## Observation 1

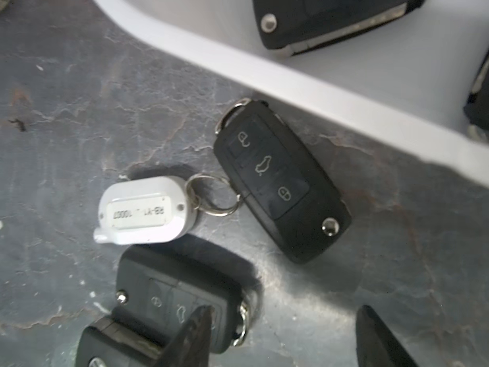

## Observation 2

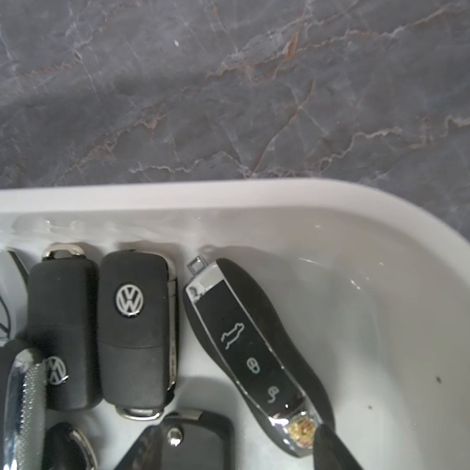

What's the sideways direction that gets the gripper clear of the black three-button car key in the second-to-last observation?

left

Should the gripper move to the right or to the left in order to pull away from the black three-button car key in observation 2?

right

